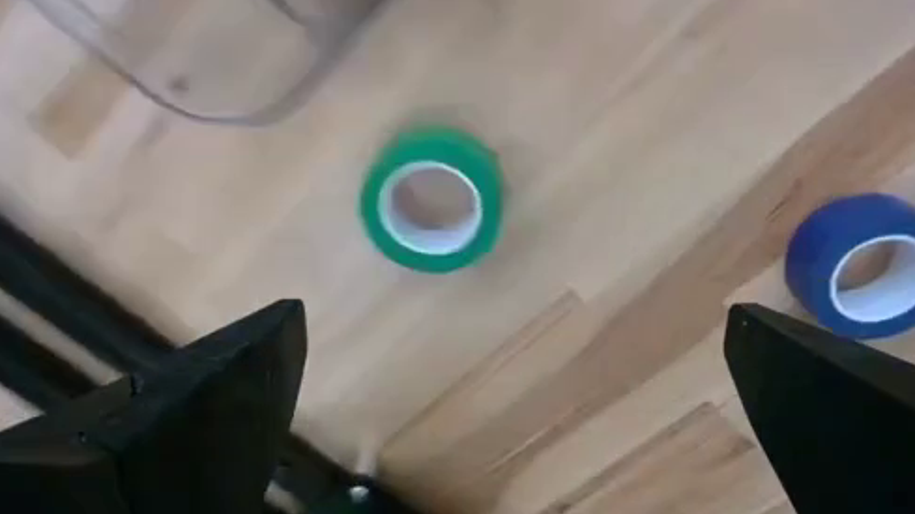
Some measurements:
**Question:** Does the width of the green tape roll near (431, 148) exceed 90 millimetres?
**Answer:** No

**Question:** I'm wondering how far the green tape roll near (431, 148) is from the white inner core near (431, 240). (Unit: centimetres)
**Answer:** 4 centimetres

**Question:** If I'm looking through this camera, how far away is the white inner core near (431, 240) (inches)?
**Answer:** 10 inches

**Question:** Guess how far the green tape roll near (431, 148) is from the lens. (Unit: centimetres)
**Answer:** 25 centimetres

